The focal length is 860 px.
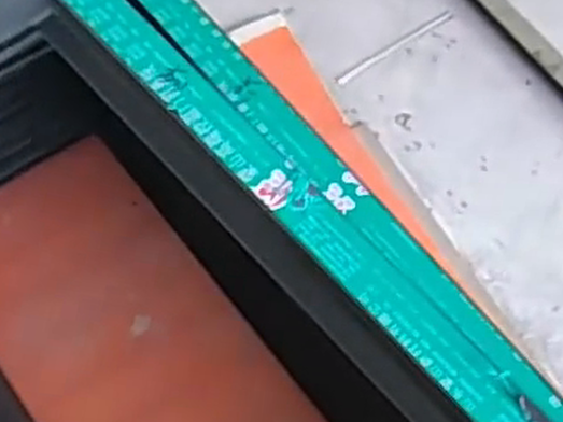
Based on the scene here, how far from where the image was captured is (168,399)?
144.7cm

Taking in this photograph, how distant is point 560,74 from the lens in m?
1.55

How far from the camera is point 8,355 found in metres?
1.40

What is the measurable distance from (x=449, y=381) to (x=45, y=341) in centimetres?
93.6

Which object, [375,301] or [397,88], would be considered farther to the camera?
[397,88]

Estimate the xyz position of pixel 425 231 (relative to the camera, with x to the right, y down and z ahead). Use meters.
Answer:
(0.240, 0.036, 1.417)

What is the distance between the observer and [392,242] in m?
0.76

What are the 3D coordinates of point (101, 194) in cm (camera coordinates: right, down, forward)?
(-31.1, -2.5, 156.3)

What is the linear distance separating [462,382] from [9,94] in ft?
3.58

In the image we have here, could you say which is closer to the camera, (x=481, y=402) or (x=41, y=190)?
(x=481, y=402)

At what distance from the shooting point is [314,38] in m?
1.71

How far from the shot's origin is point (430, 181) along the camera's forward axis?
5.060 feet

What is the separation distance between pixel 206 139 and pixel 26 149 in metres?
0.89

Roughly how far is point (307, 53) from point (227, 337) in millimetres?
579

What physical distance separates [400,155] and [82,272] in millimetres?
589

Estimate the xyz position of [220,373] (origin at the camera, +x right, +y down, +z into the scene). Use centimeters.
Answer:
(-10.1, 27.0, 142.4)

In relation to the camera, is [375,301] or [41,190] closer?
[375,301]

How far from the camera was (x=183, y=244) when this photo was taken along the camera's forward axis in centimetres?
150.2

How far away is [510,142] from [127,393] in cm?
81.0

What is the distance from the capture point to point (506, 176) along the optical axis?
1529 mm

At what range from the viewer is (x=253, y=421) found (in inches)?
54.74
